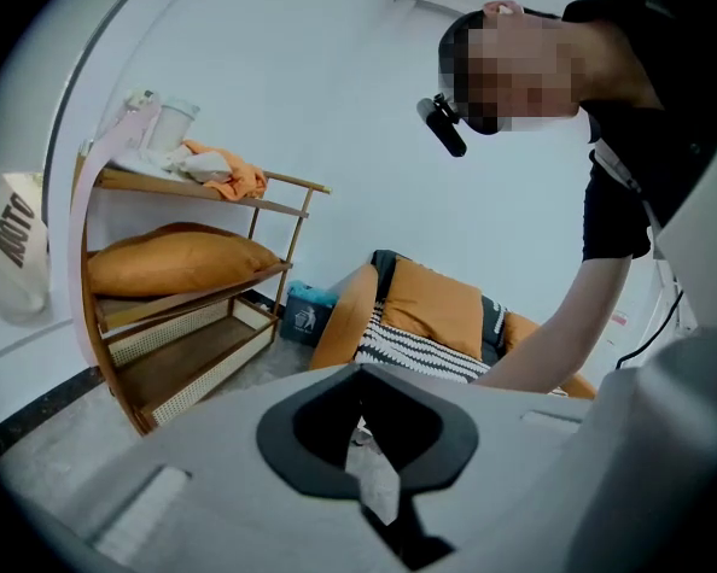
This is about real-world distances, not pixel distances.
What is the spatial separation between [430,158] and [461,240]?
1.687ft

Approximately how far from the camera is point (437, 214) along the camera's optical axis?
3.084 feet

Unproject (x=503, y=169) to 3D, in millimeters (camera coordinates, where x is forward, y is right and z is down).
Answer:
(808, 900, -714)

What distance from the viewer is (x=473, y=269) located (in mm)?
995

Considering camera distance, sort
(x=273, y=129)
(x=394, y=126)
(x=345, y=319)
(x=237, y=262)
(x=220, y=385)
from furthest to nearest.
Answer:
(x=394, y=126), (x=273, y=129), (x=220, y=385), (x=345, y=319), (x=237, y=262)

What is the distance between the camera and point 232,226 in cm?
69.2

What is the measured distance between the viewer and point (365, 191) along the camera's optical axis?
37.33 inches

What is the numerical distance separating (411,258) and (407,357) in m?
0.624

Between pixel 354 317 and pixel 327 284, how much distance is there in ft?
2.365

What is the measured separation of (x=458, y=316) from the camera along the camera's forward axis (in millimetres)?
773

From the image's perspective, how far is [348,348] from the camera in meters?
0.447

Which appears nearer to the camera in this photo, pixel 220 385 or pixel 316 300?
pixel 220 385

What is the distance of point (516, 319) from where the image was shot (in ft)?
2.962

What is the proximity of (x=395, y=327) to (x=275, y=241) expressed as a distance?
82.8cm

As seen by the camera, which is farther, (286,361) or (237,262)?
(286,361)

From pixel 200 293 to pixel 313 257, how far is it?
0.786 meters

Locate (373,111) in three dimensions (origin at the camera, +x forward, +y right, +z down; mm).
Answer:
(800, 85, -1026)

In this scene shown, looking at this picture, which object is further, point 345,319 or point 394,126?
point 394,126

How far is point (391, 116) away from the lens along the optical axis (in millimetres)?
801

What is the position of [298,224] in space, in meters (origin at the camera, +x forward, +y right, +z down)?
(0.693, -0.243, -0.248)

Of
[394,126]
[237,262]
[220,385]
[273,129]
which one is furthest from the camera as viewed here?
[394,126]

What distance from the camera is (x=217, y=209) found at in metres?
0.584

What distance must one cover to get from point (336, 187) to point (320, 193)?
0.099 meters
